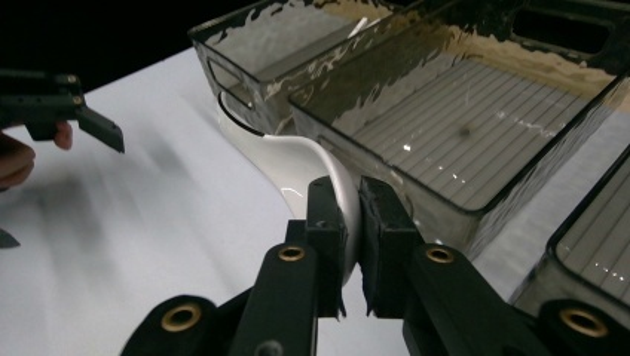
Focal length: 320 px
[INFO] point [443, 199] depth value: 6.1 inches
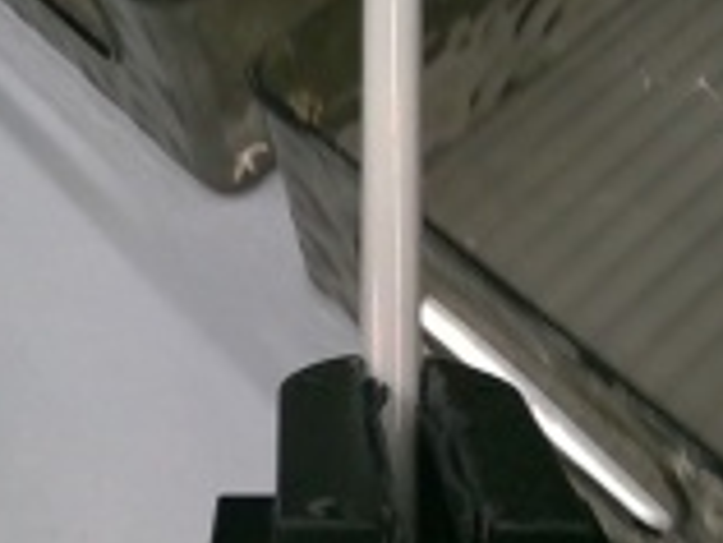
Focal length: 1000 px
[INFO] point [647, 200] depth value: 10.6 inches
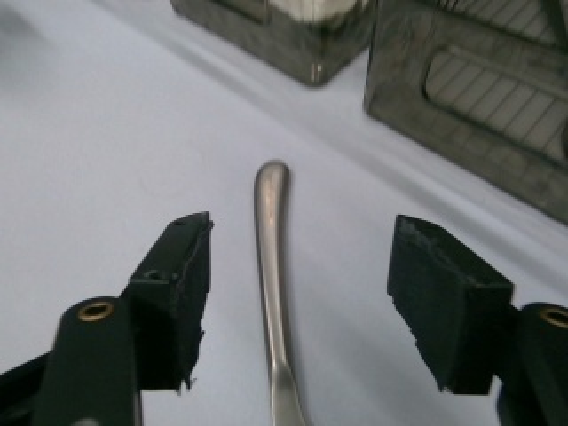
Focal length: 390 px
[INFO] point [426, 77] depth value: 7.0 inches
